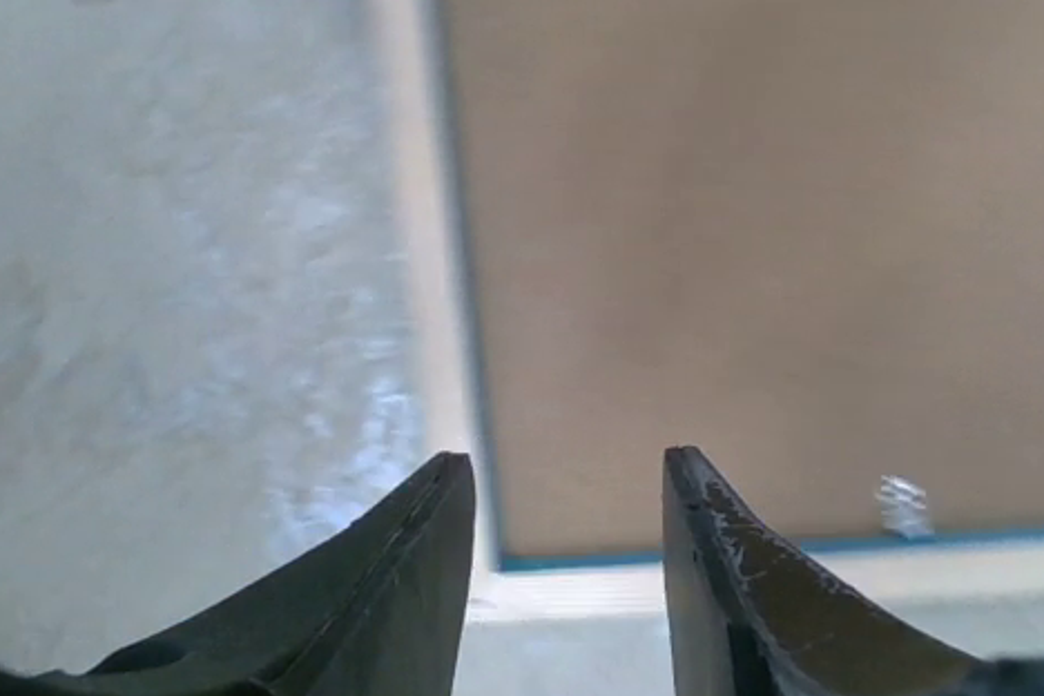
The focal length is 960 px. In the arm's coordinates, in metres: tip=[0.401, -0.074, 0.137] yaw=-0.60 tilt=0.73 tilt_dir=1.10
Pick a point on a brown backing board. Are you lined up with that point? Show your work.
Brown backing board: at (1002, 74)
Spot straight below the gripper: (637, 347)
Offset right in the image ≈ 0.095 m
Offset up in the image ≈ 0.075 m
Image right, in the arm's axes = (cos(yaw), sin(yaw)) = (cos(-0.60), sin(-0.60)) = (0.825, -0.565)
Image up, in the arm's axes = (-sin(yaw), cos(yaw)) = (0.565, 0.825)
Move = offset right × image right + offset up × image up = 0.095 × (0.825, -0.565) + 0.075 × (0.565, 0.825) = (0.121, 0.008) m
New position = tip + move = (0.401, -0.074) + (0.121, 0.008) = (0.522, -0.066) m
Distance to move = √(0.121² + 0.008²) = 0.121 m
Lined up (within 0.02 m)? 0.121 ≥ 0.02, so no
